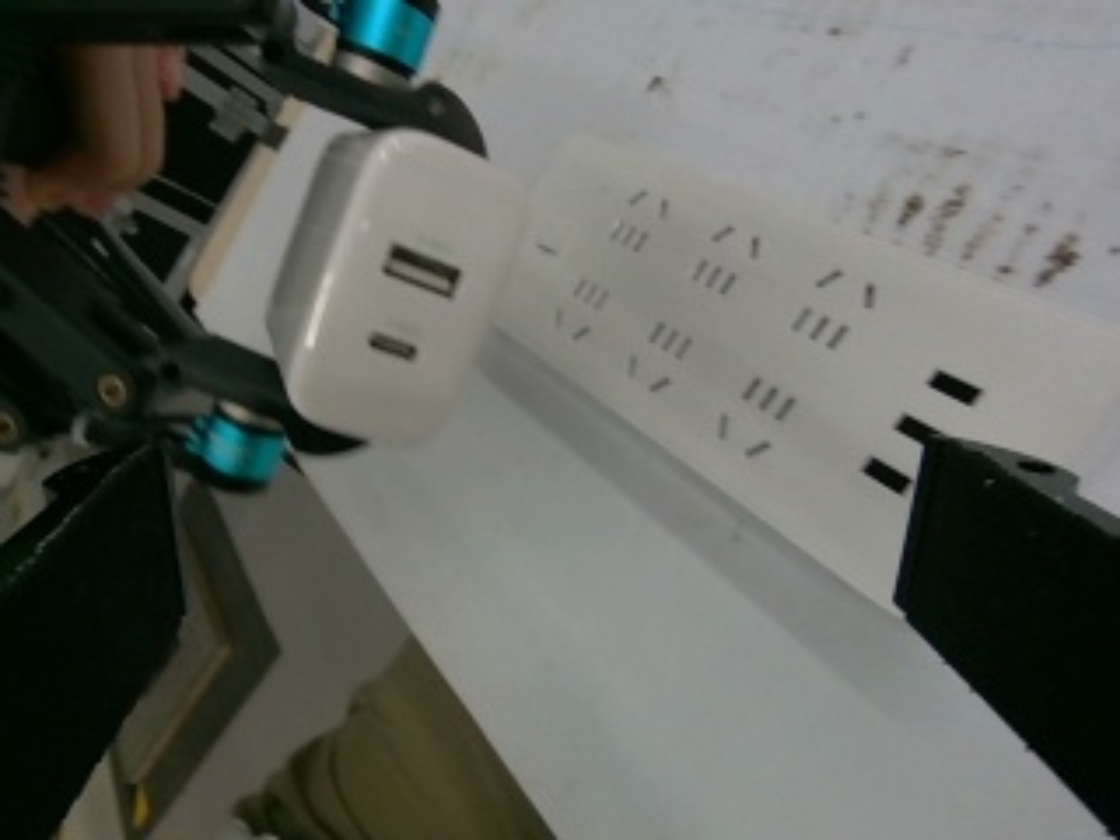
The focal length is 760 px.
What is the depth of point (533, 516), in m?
0.308
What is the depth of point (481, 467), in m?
0.334
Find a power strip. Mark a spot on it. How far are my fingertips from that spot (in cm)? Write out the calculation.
Where the fingertips would meet: pixel (517, 463), depth ≈ 11.2 cm
Power strip: pixel (789, 348), depth ≈ 22.6 cm
Forward = object depth - fingertip depth = 22.6 - 11.2 = 11.4 cm
Right of the fingertips ≈ 9.0 cm
Down from the fingertips ≈ -2.8 cm
Straight-line distance = √(forward² + right² + down²) = √(11.4² + 9.0² + (-2.8)²) = 14.8 cm
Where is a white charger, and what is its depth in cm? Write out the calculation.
Position in the image: (400, 257)
Edges: (330, 428), (445, 142)
Apparent size = √((445 - 330)² + (428 - 142)²) = 308 px
Physical size ≈ 4.6 cm
Depth = focal length · physical size / apparent size = 760 · 4.6 / 308 = 11.4 cm
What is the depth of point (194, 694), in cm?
157.2
